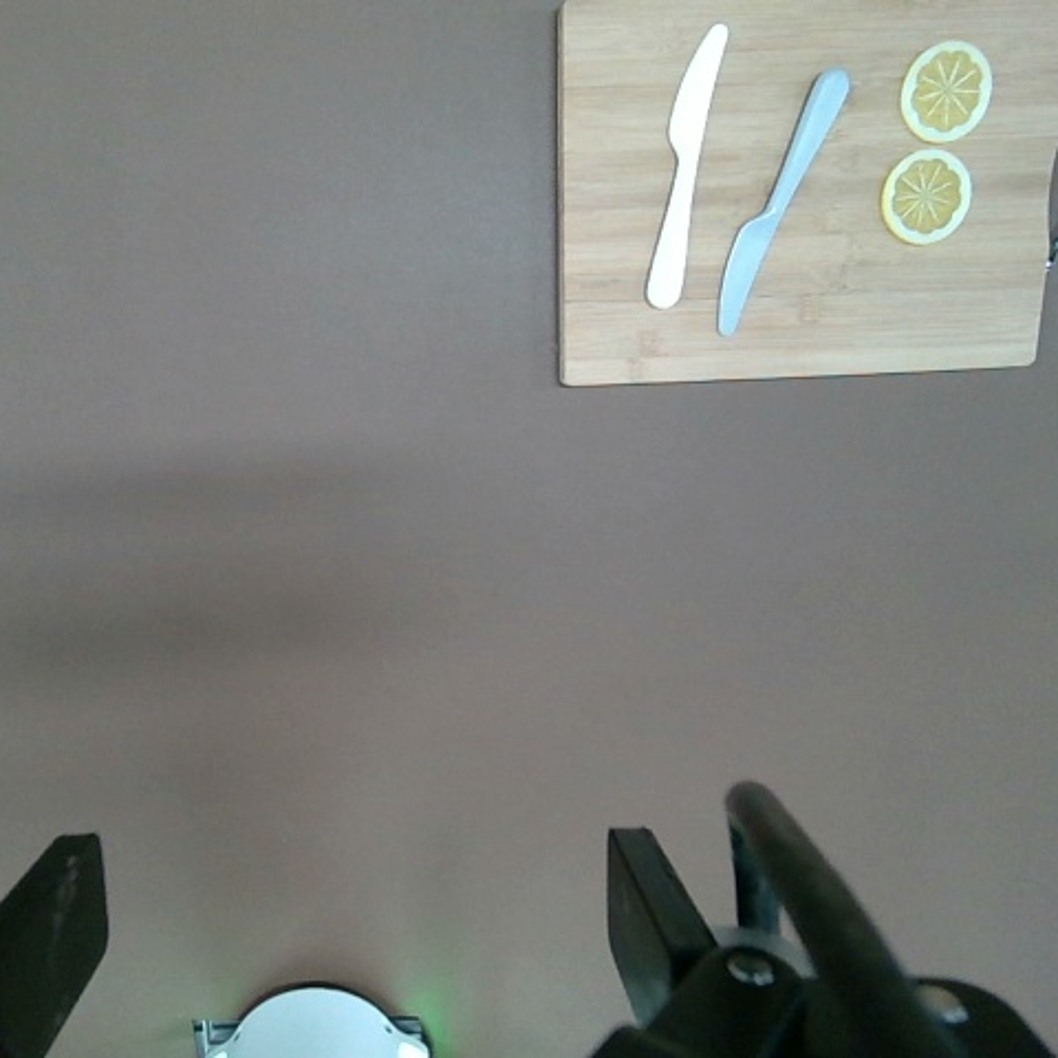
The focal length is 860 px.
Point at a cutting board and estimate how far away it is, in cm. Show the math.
Position in the image: (801, 199)
Opposite edges: (558, 192), (1050, 192)
Size in pixels = 1050 - 558 = 492 px
Real size ≈ 32.4 cm
Depth = focal length * real size / size in pixels = 860 * 32.4 / 492 = 56.6 cm
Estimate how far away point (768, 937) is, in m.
0.115
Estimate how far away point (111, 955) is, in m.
0.680
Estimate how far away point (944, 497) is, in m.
0.610
